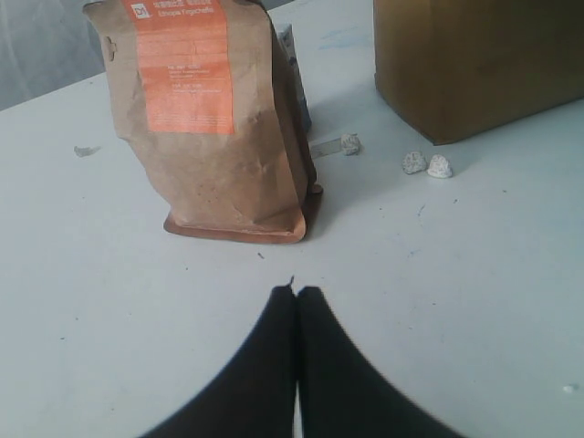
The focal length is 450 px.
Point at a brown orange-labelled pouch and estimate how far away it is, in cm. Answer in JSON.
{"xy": [214, 119], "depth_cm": 25.2}
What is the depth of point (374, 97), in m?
0.472
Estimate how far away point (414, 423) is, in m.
0.062
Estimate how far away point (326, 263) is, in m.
0.306
